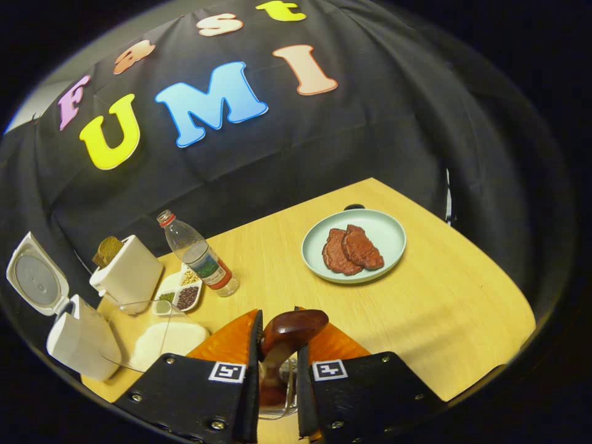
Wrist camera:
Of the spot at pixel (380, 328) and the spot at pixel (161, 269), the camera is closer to the spot at pixel (380, 328).
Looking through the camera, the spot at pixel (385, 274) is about 31.4 cm away.
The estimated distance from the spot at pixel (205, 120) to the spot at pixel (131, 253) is 57.2 cm.
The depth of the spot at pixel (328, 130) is 67.0 cm.
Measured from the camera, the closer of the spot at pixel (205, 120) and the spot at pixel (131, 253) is the spot at pixel (131, 253).
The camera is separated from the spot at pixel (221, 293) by 37.8 cm.
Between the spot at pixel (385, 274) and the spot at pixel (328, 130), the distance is 60.9 cm.
